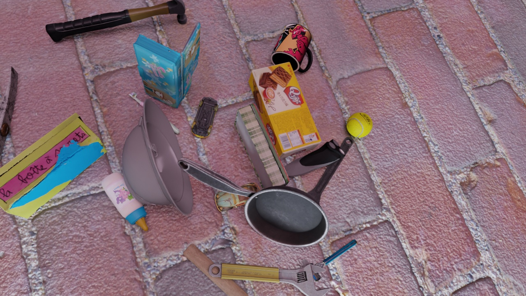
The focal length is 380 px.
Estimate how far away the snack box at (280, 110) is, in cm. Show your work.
Edge pixels: (265, 67), (300, 151)
Actual size ≈ 23.4 cm
Apparent size = √((300 − 265)² + (151 − 67)²) = 91 px
Depth = focal length × actual size ÷ apparent size = 380 × 23.4 ÷ 91 = 97.7 cm
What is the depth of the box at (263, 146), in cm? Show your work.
Edge pixels: (241, 107), (277, 185)
Actual size ≈ 20.2 cm
Apparent size = √((277 − 241)² + (185 − 107)²) = 86 px
Depth = focal length × actual size ÷ apparent size = 380 × 20.2 ÷ 86 = 89.3 cm
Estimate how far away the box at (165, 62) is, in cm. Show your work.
Edge pixels: (198, 23), (174, 107)
Actual size ≈ 19.8 cm
Apparent size = √((198 − 174)² + (107 − 23)²) = 87 px
Depth = focal length × actual size ÷ apparent size = 380 × 19.8 ÷ 87 = 86.5 cm
